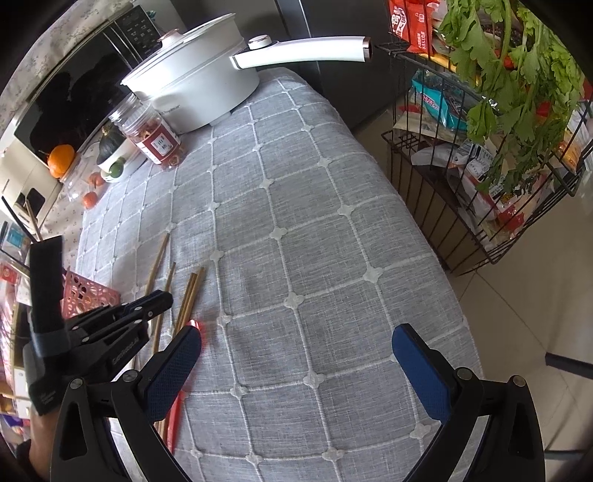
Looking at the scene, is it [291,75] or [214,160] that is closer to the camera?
[214,160]

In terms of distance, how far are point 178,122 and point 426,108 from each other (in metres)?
0.39

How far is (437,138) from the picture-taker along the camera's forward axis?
250 millimetres

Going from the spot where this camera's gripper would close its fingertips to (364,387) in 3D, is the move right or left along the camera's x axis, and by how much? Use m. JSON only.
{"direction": "right", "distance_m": 0.050}

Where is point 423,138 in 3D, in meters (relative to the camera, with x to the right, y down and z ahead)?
(0.201, -0.197, 0.290)

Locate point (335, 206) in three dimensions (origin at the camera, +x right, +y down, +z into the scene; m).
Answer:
(0.037, -0.054, 0.219)

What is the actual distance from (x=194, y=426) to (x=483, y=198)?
1.433 feet

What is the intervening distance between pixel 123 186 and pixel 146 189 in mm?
107

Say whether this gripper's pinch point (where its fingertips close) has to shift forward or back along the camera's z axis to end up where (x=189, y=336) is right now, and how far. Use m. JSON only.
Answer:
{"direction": "back", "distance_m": 0.034}

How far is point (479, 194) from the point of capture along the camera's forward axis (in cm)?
22.2

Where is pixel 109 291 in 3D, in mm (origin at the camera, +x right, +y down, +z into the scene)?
(-273, 45, 245)

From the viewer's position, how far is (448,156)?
24.6 cm

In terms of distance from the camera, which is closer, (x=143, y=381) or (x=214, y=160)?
(x=143, y=381)

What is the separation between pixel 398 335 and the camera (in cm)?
10.1

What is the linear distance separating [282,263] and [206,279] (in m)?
0.09

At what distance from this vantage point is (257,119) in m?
0.30

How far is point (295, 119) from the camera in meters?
0.28

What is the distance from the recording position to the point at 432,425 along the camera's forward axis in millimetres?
123

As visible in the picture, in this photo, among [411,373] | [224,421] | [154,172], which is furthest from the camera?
[154,172]

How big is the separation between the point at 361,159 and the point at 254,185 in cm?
12.8

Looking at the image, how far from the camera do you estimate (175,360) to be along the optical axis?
3.13 inches

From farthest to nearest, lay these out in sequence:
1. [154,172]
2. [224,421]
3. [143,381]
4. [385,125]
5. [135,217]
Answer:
[385,125] → [154,172] → [135,217] → [224,421] → [143,381]

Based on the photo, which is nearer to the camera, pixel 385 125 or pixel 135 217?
pixel 135 217

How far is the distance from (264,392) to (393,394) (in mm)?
108

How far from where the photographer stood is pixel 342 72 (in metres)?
0.42

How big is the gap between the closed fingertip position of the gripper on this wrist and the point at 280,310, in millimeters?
71

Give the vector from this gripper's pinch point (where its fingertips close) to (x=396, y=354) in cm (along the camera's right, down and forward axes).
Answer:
(4.9, 1.1, -2.8)
